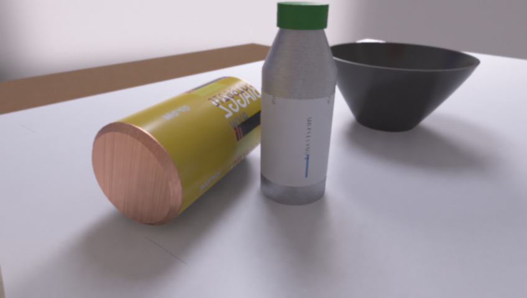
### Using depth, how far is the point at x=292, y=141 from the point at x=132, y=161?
4 inches

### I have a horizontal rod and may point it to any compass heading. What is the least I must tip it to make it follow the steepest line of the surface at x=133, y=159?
90°

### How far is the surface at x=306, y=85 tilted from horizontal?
90°

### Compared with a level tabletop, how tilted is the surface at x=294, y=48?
67°

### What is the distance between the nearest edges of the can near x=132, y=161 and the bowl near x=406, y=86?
3 inches

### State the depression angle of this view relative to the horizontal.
26°

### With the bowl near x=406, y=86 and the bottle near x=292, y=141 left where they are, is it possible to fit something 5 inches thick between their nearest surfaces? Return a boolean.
false

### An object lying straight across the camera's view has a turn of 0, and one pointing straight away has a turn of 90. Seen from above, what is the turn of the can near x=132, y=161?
65°

